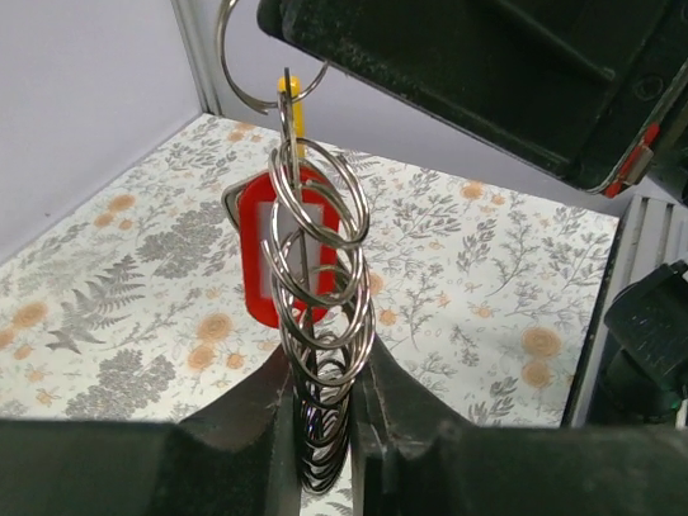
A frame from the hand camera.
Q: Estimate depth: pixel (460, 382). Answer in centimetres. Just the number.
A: 49.0
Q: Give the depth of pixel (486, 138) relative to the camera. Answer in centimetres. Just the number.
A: 11.3
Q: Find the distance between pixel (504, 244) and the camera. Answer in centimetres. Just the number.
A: 62.3
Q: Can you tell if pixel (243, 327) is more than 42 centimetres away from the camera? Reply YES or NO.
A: YES
